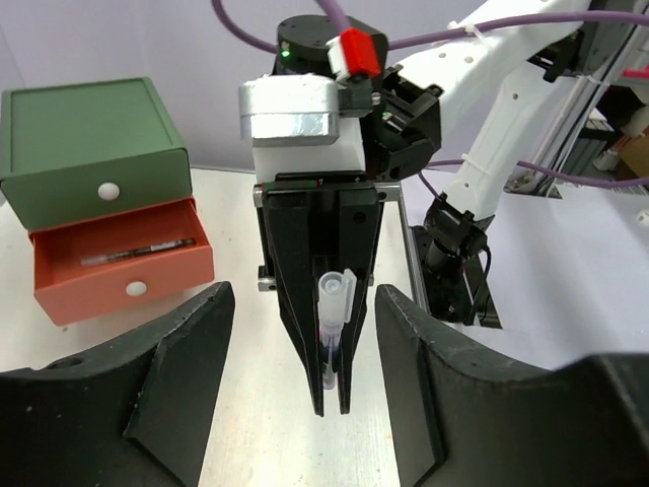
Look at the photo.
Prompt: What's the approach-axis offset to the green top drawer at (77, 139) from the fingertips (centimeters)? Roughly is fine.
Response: 29 cm

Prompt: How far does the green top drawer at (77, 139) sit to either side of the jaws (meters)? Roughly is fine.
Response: left by 0.27 m

